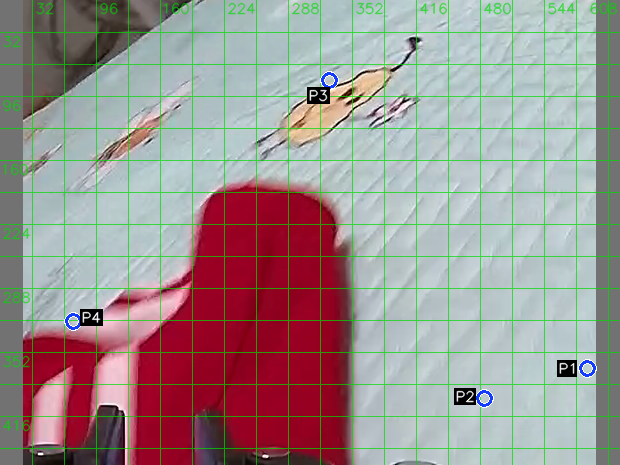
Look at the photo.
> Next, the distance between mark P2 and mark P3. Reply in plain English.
A straight line from mark P2 to mark P3 would be 34.0 cm long.
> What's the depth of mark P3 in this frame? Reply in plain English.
In this image, the depth of mark P3 is roughly 50.0 cm.
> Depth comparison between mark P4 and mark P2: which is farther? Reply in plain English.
From the camera's viewpoint, the farther of mark P4 and mark P2 is mark P4.
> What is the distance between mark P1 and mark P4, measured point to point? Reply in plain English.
distance from mark P1 to mark P4 is roughly 34.9 cm
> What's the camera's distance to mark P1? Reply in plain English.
The range from the camera to mark P1 is 19.3 cm.
